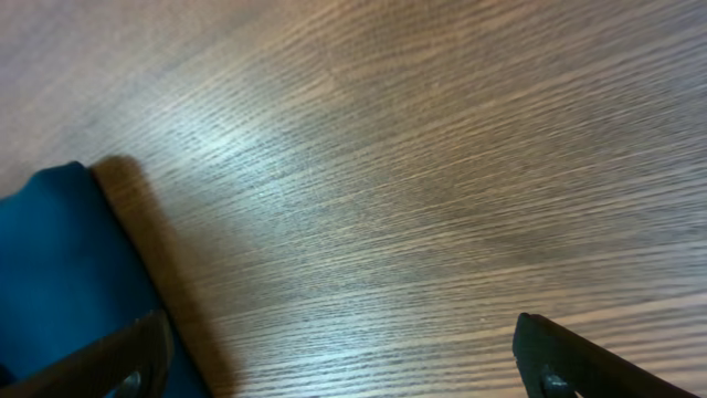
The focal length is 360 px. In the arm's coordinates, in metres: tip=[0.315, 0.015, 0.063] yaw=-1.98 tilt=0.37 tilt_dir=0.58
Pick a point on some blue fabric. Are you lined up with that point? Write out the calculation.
Blue fabric: at (77, 289)
Where the gripper would land: (400, 239)
Offset right in the picture ≈ -0.178 m
Offset up in the picture ≈ -0.041 m
Picture right, in the arm's axes = (cos(yaw), sin(yaw)) = (cos(-1.98), sin(-1.98)) = (-0.398, -0.917)
Picture up, in the arm's axes = (-sin(yaw), cos(yaw)) = (0.917, -0.398)
Move = offset right · picture right + offset up · picture up = -0.178 · (-0.398, -0.917) + (-0.041) · (0.917, -0.398) = (0.033, 0.180) m
New position = tip + move = (0.315, 0.015) + (0.033, 0.180) = (0.348, 0.195) m
Distance to move = √(0.033² + 0.180²) = 0.183 m
Lined up (within 0.02 m)? 0.183 ≥ 0.02, so no
